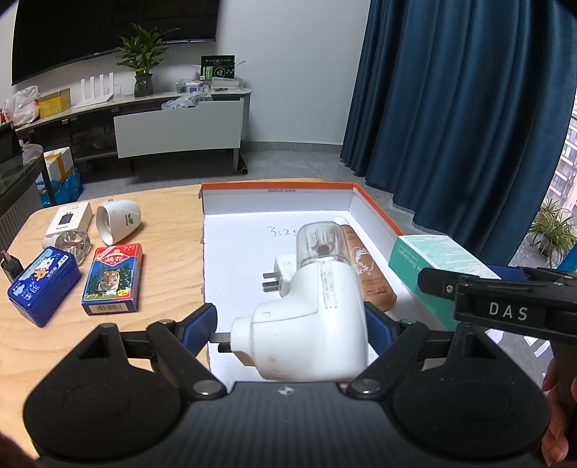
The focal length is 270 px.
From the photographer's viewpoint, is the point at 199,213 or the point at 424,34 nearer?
the point at 199,213

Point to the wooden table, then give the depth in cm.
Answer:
(170, 252), 29.7 cm

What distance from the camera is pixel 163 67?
1.194 metres

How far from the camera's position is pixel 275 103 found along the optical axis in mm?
1548

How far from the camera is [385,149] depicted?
1.356 metres

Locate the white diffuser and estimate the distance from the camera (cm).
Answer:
[307,324], 10.8 cm

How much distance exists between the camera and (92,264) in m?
0.235

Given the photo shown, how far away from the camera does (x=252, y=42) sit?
4.076ft

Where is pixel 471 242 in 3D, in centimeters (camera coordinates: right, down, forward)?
(77.8, -1.6, 96.2)

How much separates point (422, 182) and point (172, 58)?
1543 mm

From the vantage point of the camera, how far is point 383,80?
4.046ft

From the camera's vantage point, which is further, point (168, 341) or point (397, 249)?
point (397, 249)

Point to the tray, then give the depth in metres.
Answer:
(375, 209), 0.351 metres

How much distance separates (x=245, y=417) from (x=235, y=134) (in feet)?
4.144

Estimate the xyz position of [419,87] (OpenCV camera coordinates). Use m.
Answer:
(0.663, -0.809, 1.080)

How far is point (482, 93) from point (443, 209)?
0.569 m

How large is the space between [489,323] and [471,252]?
43.10 inches

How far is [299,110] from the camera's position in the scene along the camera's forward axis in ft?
5.295

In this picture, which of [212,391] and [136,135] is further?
[136,135]

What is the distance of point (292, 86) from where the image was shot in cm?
149.2
